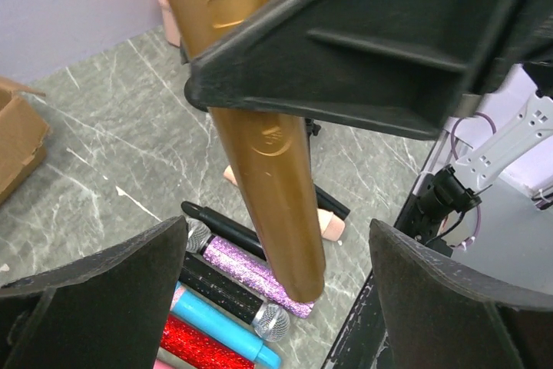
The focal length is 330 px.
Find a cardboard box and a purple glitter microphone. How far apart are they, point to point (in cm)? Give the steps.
Cardboard box: at (8, 130), depth: about 41.9 cm
Purple glitter microphone: at (220, 253), depth: about 49.7 cm
Difference in the image plane: about 30.9 cm
Depth difference = 49.7 - 41.9 = 7.8 cm
Distance = sqrt(difference in the image plane^2 + depth difference^2) = sqrt(30.9^2 + 7.8^2) = 31.9 cm
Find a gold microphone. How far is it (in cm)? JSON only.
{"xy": [261, 136], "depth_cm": 11.4}
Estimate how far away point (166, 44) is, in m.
0.762
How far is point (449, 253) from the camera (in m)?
0.666
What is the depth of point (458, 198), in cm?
60.2
